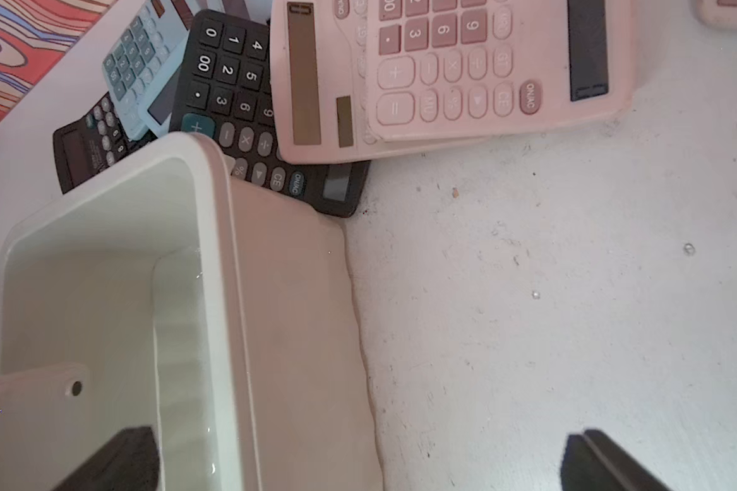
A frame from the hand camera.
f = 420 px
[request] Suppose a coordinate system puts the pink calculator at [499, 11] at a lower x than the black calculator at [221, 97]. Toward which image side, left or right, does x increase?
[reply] Left
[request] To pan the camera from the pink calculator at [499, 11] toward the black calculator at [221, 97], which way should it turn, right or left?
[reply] Left
